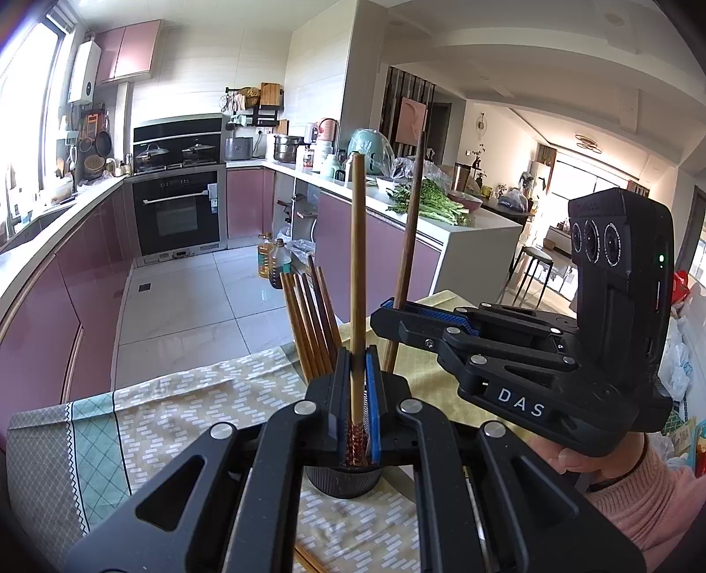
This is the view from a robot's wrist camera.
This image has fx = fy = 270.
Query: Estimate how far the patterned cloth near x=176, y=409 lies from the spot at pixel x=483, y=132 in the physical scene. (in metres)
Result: About 5.350 m.
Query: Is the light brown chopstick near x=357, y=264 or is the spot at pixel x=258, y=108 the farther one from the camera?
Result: The spot at pixel x=258, y=108, it's more distant.
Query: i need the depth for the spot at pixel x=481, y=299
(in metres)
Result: Close to 1.082 m.
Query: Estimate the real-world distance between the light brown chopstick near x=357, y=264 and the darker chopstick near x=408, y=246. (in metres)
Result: Estimated: 0.043 m.
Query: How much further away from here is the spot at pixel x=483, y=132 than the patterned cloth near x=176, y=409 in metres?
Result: The gap is 3.695 m.
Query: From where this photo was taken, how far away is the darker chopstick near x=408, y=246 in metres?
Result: It's roughly 0.150 m from the lens.
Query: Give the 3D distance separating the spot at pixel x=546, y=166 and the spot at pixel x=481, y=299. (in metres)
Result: It's about 6.565 m.
